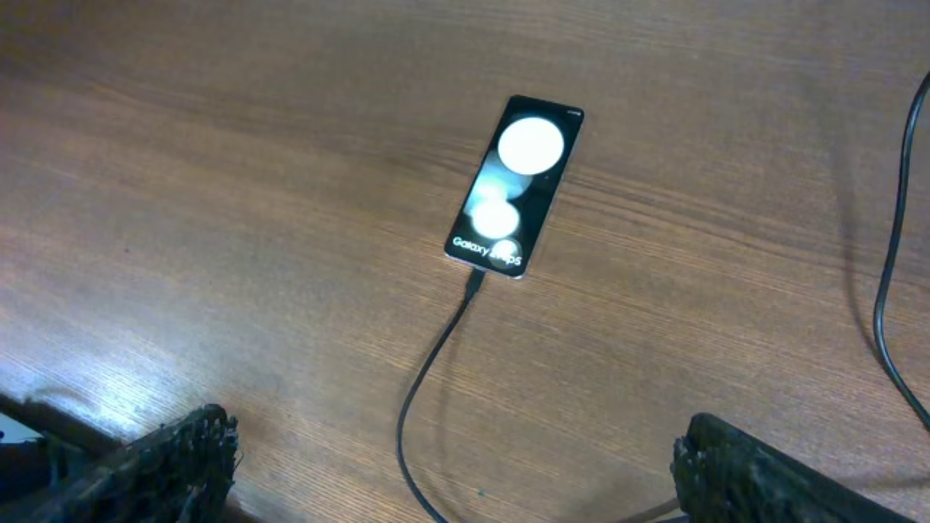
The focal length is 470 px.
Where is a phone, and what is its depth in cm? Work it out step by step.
Location: (491, 240)
Edge pixels: (480, 168), (553, 197)
Apparent span = √((553 - 480)² + (197 - 168)²) = 79 px
Physical span ≈ 7.0 cm
Distance = focal length × physical span / apparent span = 470 × 7.0 / 79 = 41.6 cm
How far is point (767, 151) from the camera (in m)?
0.380
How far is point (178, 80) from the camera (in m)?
0.535
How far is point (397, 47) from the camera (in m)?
0.492
